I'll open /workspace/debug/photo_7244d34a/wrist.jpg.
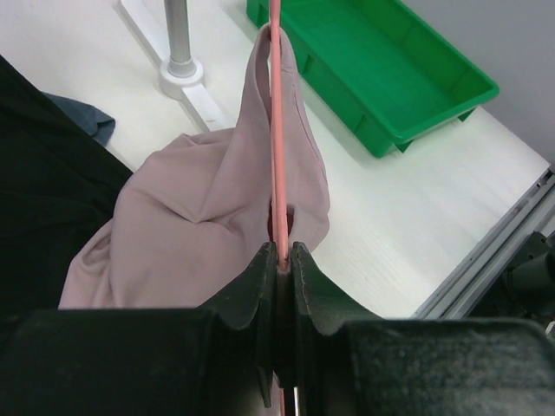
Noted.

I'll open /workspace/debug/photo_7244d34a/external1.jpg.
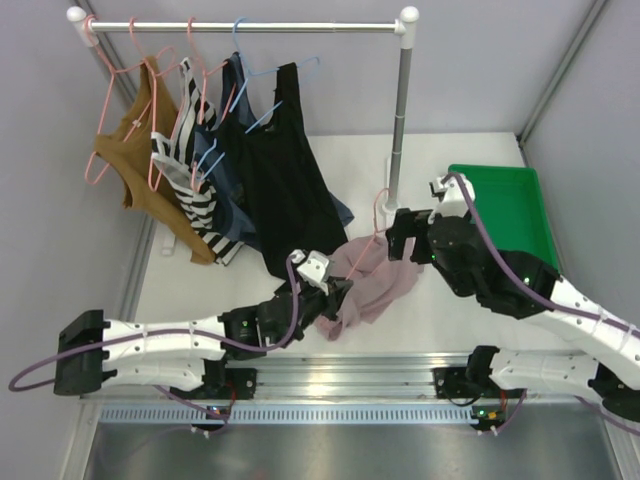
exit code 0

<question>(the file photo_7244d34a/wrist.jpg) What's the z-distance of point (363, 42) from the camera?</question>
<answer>59.9 cm.</answer>
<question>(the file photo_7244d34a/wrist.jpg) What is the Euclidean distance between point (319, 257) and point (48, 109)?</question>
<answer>30.8 cm.</answer>
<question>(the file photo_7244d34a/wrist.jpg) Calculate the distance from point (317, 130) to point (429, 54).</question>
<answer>27.2 cm.</answer>
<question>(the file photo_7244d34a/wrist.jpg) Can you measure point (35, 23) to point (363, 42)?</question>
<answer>50.4 cm.</answer>
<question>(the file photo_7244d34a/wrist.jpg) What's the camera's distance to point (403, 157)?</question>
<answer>47.9 cm.</answer>
